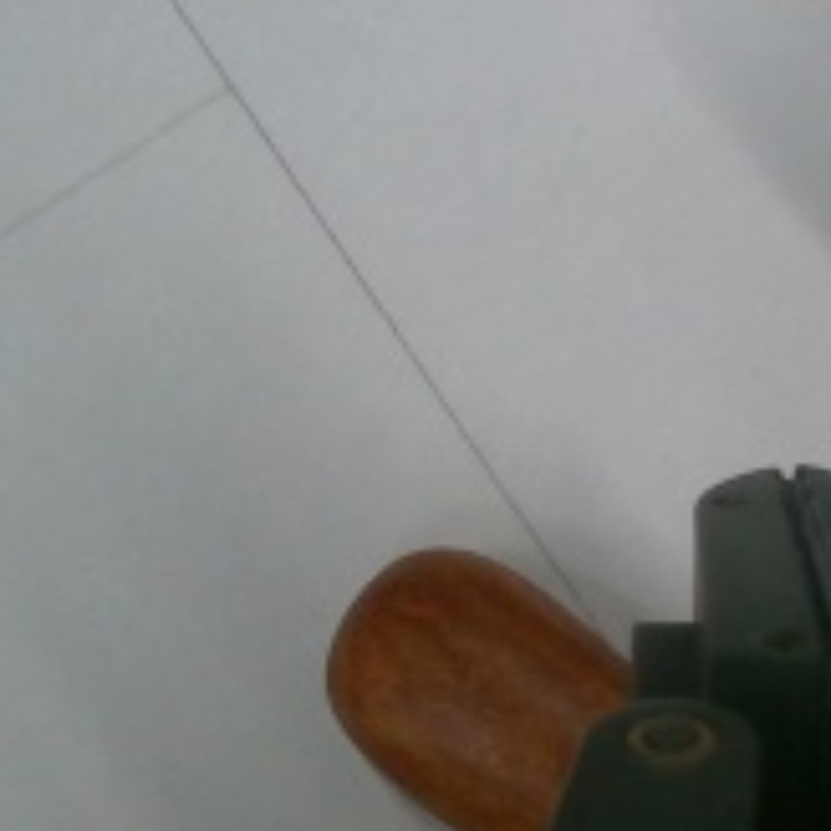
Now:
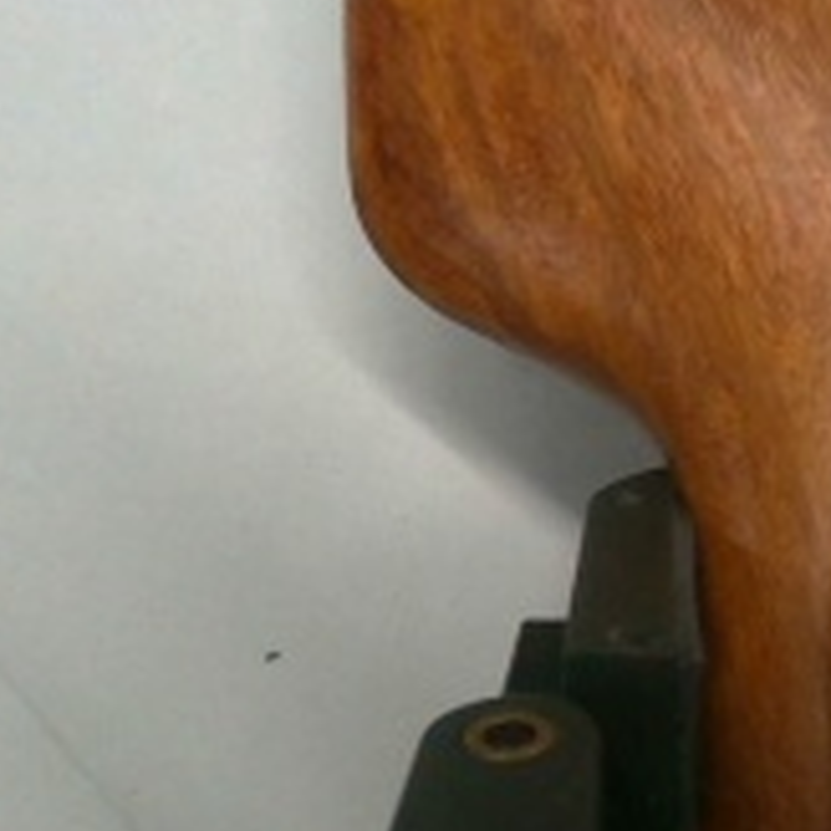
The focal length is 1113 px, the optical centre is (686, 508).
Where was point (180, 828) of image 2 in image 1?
out of view
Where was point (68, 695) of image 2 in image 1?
out of view
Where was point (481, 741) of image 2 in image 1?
on the gripper
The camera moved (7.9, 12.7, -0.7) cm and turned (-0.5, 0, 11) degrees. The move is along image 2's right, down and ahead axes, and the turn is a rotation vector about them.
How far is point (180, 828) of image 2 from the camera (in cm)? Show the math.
Same point in image 1: out of view, so can't triangulate
Estimated depth ~ 13.0 cm
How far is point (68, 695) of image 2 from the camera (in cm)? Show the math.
Same point in image 1: out of view, so can't triangulate
Estimated depth ~ 13.4 cm
